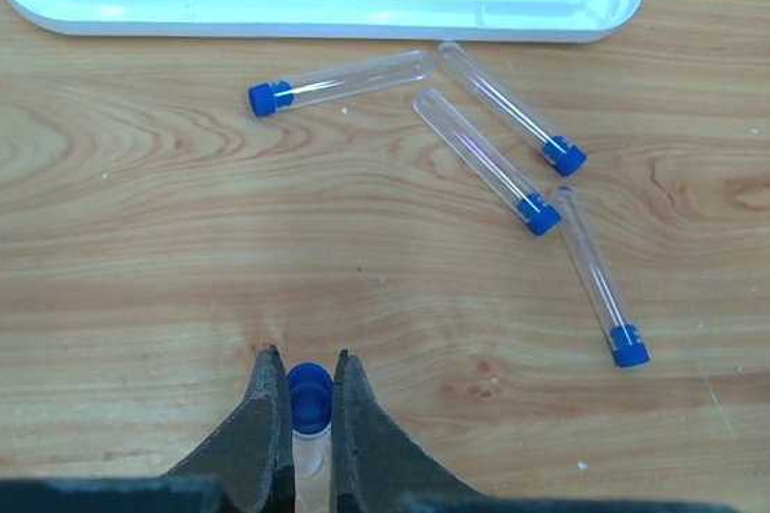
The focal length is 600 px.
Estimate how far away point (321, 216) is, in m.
0.26
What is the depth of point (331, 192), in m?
0.26
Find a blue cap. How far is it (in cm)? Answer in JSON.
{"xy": [632, 354], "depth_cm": 25.4}
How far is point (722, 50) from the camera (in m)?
0.31
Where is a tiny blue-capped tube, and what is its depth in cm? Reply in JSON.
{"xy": [464, 68], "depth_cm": 27.8}
